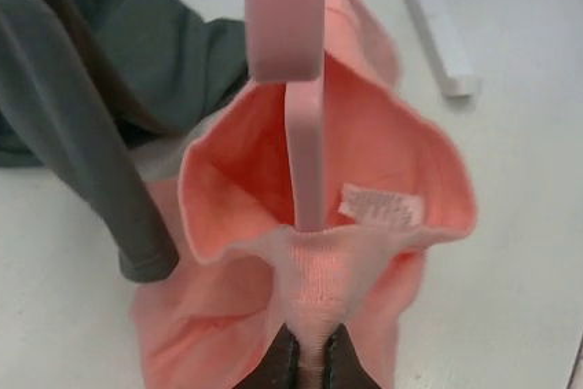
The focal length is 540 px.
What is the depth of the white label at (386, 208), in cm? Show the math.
True size ≈ 3.6 cm
Edge pixels: (341, 201), (422, 215)
Size in the image = √((422 − 341)² + (215 − 201)²) = 82 px
Distance = focal length × true size ÷ size in the image = 540 × 3.6 ÷ 82 = 23.7 cm
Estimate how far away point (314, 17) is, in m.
0.07
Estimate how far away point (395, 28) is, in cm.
54.2
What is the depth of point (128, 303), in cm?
39.4
